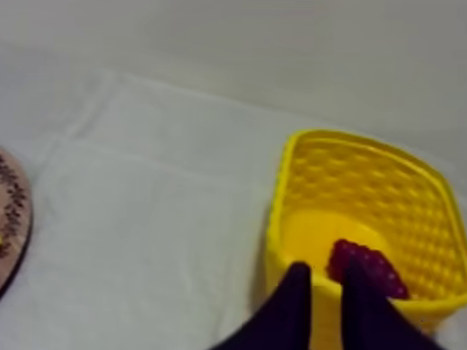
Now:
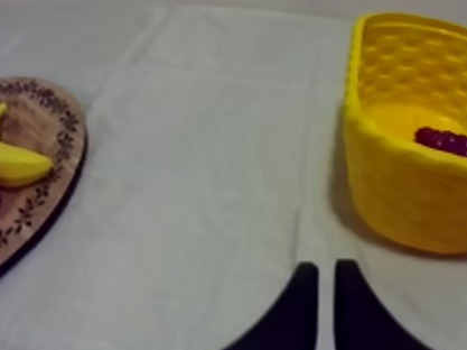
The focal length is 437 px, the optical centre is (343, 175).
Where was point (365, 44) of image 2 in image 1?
[296, 156]
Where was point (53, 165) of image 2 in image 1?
[1, 241]
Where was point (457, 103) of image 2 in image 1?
[377, 214]
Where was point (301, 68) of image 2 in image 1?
[236, 164]
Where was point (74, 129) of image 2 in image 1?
[21, 205]
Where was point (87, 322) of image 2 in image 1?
out of view
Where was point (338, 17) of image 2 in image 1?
[277, 108]
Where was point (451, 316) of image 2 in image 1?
out of view
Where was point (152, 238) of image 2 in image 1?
[90, 326]
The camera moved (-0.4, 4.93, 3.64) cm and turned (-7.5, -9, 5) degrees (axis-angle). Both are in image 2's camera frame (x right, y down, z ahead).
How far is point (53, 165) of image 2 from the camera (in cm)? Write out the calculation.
Same point in image 1: (1, 241)
Lens distortion: too large to triangulate
Depth ≈ 31.5 cm
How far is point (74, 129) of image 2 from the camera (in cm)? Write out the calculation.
Same point in image 1: (21, 205)
Lens distortion: too large to triangulate
Depth ≈ 34.8 cm
